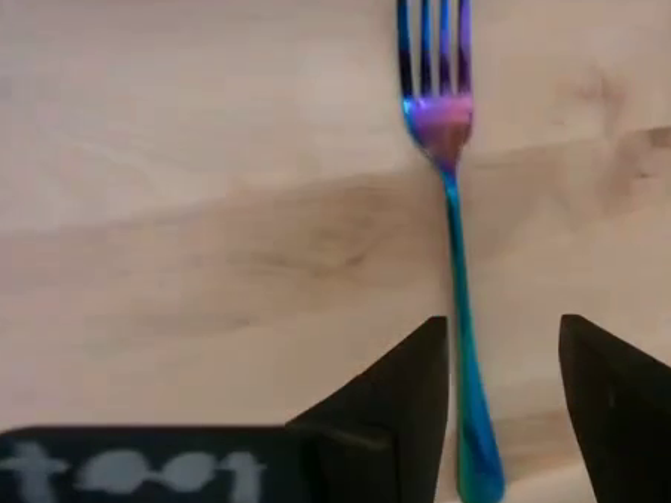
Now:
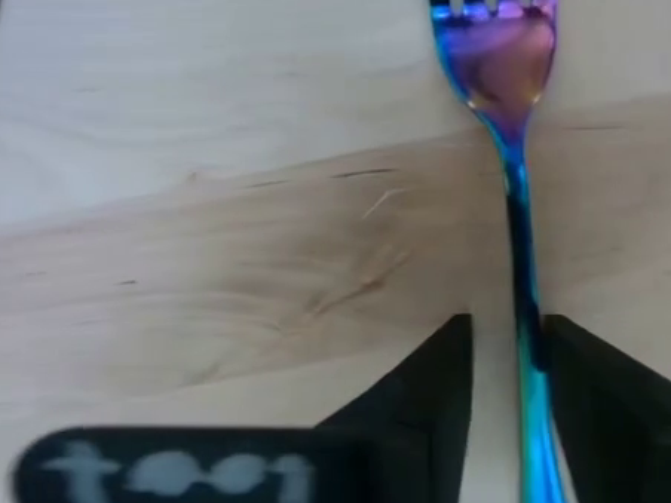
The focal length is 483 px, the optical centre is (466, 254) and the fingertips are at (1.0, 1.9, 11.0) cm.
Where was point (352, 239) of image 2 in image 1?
[341, 231]
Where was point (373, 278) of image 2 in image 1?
[355, 255]
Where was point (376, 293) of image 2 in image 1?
[358, 265]
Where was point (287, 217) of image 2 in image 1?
[301, 216]
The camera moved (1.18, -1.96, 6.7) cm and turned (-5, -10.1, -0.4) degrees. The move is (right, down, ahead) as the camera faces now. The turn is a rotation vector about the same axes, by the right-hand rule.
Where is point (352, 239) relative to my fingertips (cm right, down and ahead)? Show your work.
Same point in image 1: (341, 231)
Lens distortion: small
Without the rotation = (341, 231) rotated by (5, 10.1, 0.4) degrees = (428, 189)
Shift in x = 428 - 352 = 76 px
Pixels from centre = 428 - 466 = -38 px
Depth = (focal length * move right - pixels from centre * move ahead) / shift = (483 * 1.18 - (-38) * 6.7) / 76 = (569.94 - (-254.6)) / 76 = 824.54 / 76 = 10.8 cm
Right of the camera = (x - centre x) * depth / focal length = (352 - 466) * 10.8 / 483 = -2.5 cm
Down from the camera = (y - centre y) * depth / focal length = (239 - 254) * 10.8 / 483 = -0.3 cm
From the fingertips = (right, down, depth) - fingertips = (-2.5, -0.3, 10.8) - (1.0, 1.9, 11.0) = (-3.5, -2.2, -0.2) cm
Would the fingertips close on that exact spot? no
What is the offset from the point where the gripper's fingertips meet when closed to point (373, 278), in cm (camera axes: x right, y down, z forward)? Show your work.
Same point in image 1: (355, 255)
Lens distortion: small
Without the rotation = (355, 255) rotated by (5, 10.1, 0.4) degrees = (442, 213)
Shift in x = 442 - 373 = 69 px
Pixels from centre = 442 - 466 = -24 px
Depth = (focal length * move right - pixels from centre * move ahead) / shift = (483 * 1.18 - (-24) * 6.7) / 69 = (569.94 - (-160.8)) / 69 = 730.74 / 69 = 10.6 cm
Right of the camera = (x - centre x) * depth / focal length = (373 - 466) * 10.6 / 483 = -2.0 cm
Down from the camera = (y - centre y) * depth / focal length = (278 - 254) * 10.6 / 483 = 0.5 cm
From the fingertips = (right, down, depth) - fingertips = (-2.0, 0.5, 10.6) - (1.0, 1.9, 11.0) = (-3.0, -1.4, -0.4) cm
Would the fingertips close on that exact spot? maybe
